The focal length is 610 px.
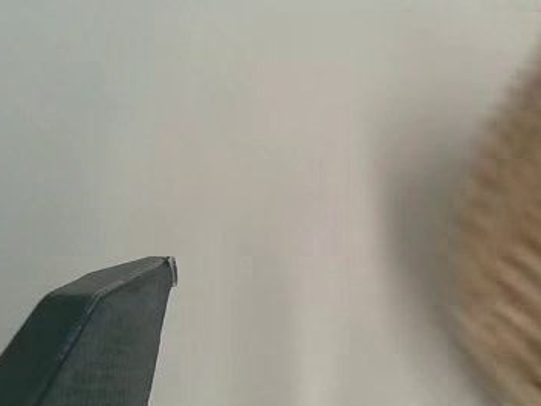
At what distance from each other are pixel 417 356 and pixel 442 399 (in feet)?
0.055

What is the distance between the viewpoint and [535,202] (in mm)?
168

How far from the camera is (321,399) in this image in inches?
7.31

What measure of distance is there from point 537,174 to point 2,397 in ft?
0.491

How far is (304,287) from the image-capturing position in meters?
0.212

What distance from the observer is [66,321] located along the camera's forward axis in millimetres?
71

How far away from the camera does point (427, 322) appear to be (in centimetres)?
21.0

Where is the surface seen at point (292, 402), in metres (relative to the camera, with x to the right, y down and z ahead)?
(0.007, 0.061, 0.183)

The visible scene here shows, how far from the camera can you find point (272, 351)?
7.62 inches

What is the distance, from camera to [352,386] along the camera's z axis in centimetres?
19.0

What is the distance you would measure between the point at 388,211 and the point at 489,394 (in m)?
0.084

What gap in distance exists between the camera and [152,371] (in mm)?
93

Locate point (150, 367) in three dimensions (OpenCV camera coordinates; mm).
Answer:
(-18, 25, 93)

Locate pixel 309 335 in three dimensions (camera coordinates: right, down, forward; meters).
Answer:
(0.013, 0.044, 0.200)

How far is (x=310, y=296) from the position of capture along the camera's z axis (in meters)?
0.210
